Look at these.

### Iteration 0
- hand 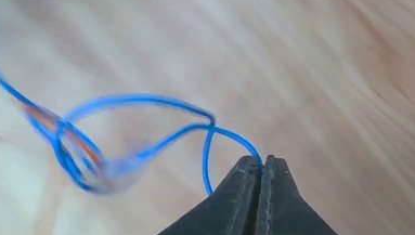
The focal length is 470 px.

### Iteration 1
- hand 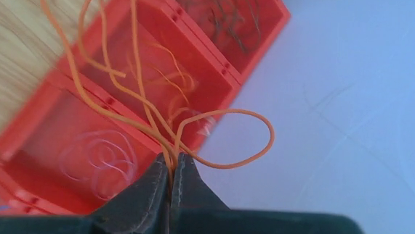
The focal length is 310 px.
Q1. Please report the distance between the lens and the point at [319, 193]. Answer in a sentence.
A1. The photo places the point at [319, 193] at a depth of 255 millimeters.

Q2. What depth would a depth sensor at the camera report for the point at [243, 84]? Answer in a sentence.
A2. The point at [243, 84] lies at roughly 409 millimeters from the camera.

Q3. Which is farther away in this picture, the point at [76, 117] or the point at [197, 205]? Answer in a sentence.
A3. As for the point at [76, 117] and the point at [197, 205], the farther away is the point at [76, 117].

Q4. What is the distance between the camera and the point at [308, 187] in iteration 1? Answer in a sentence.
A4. From the lens, the point at [308, 187] in iteration 1 is about 264 millimeters away.

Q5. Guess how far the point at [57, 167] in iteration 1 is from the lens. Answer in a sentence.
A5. From where the picture was taken, the point at [57, 167] in iteration 1 is about 364 millimeters away.

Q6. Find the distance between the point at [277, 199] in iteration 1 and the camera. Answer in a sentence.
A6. From where the picture was taken, the point at [277, 199] in iteration 1 is about 276 millimeters away.

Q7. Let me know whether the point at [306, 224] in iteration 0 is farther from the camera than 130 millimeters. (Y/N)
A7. N

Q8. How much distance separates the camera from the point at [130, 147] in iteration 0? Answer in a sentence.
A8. Along the camera's viewing axis, the point at [130, 147] in iteration 0 is 210 millimeters out.

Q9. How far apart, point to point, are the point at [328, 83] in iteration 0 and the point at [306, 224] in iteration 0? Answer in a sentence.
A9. The actual distance between the point at [328, 83] in iteration 0 and the point at [306, 224] in iteration 0 is close to 104 millimeters.

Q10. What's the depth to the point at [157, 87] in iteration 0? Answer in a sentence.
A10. From the lens, the point at [157, 87] in iteration 0 is about 202 millimeters away.

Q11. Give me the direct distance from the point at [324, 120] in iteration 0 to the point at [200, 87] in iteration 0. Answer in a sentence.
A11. Measured point to point, the point at [324, 120] in iteration 0 and the point at [200, 87] in iteration 0 are 54 millimeters apart.

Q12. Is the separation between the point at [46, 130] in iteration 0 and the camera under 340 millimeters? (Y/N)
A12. Y

